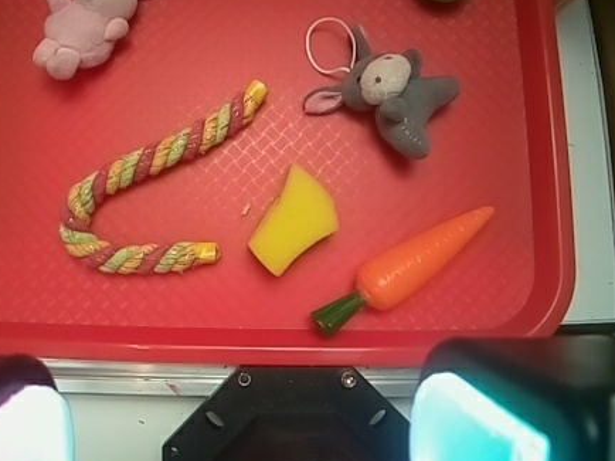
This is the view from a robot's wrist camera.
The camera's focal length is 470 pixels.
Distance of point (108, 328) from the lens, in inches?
10.5 in.
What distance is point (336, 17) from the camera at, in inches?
11.9 in.
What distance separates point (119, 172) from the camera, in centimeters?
26.6 cm.
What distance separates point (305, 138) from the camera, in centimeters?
29.5 cm.
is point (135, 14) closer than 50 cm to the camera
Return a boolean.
True
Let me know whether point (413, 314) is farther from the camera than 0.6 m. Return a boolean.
False
